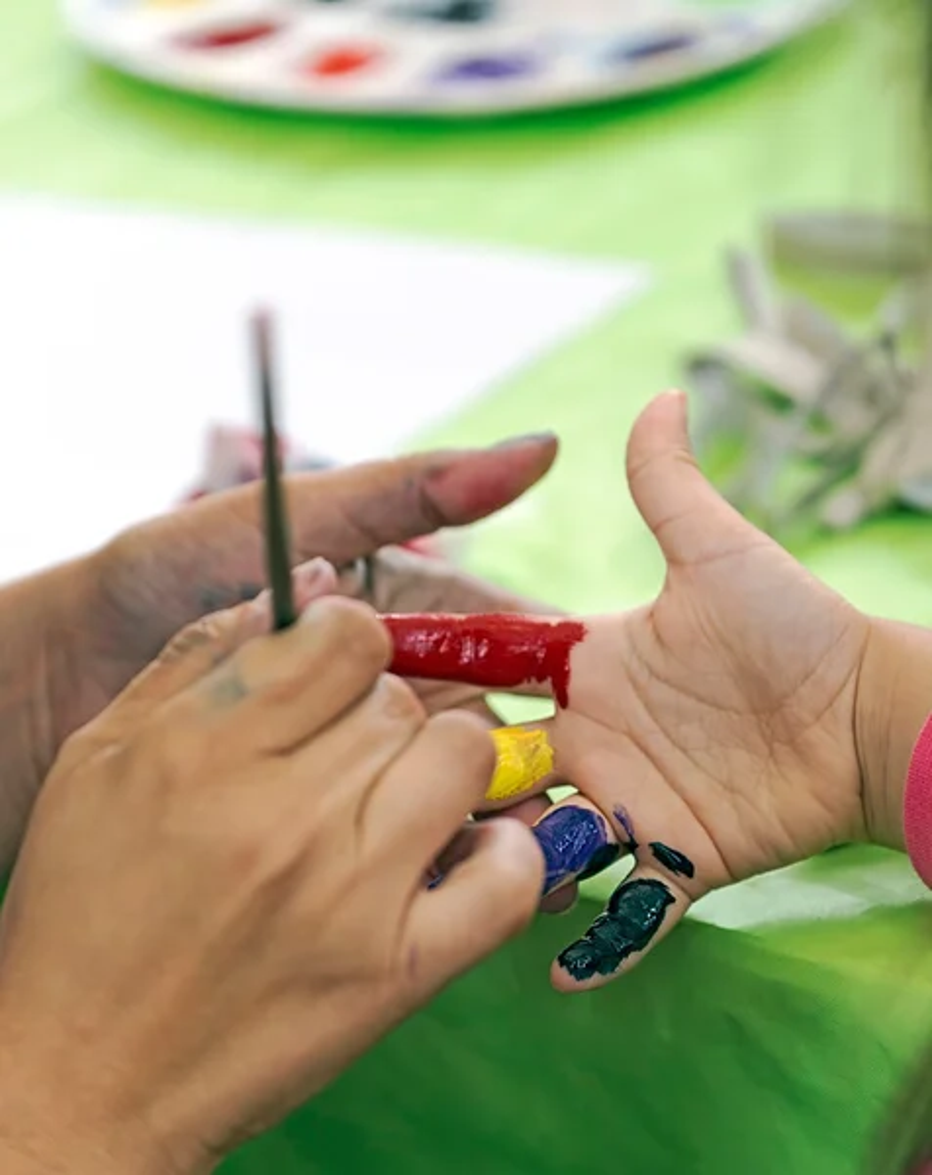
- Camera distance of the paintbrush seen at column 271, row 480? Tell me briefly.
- Estimated at 549 millimetres.
